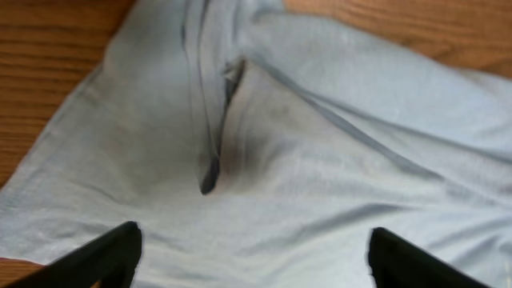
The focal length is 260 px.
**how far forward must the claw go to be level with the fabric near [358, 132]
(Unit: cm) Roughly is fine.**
~10 centimetres

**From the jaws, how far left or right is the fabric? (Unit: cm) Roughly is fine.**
7 centimetres to the right

